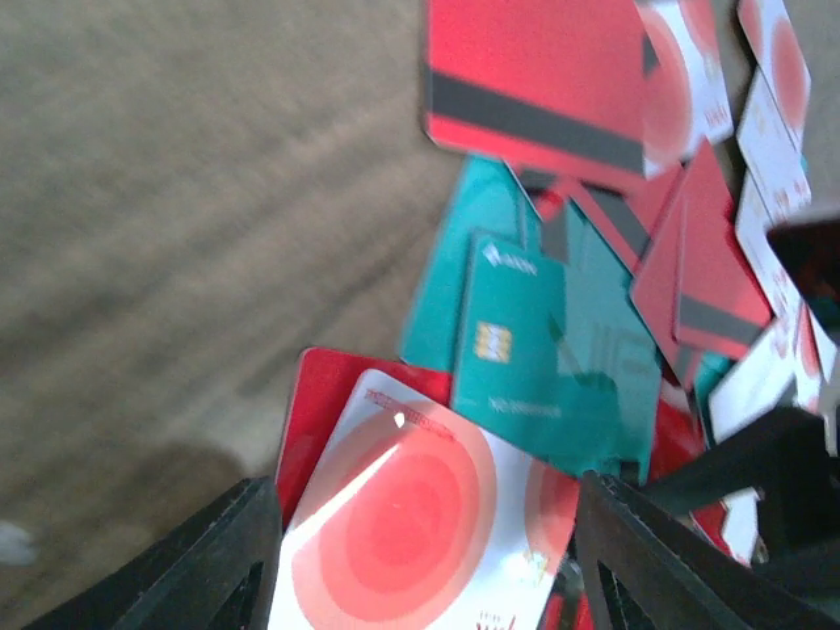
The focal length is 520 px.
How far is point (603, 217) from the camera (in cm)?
15.8
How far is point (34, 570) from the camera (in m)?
0.077
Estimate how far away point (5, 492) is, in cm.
7.5
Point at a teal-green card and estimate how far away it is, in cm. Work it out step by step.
Position in the image: (558, 374)
Opposite edges: (548, 459), (576, 209)
Apparent size = sqrt((576 - 548)^2 + (459 - 209)^2) = 252 px
True size ≈ 7.3 cm
Distance = focal length * true size / apparent size = 520 * 7.3 / 252 = 15.1 cm
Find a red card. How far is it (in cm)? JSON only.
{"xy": [328, 373], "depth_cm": 10.6}
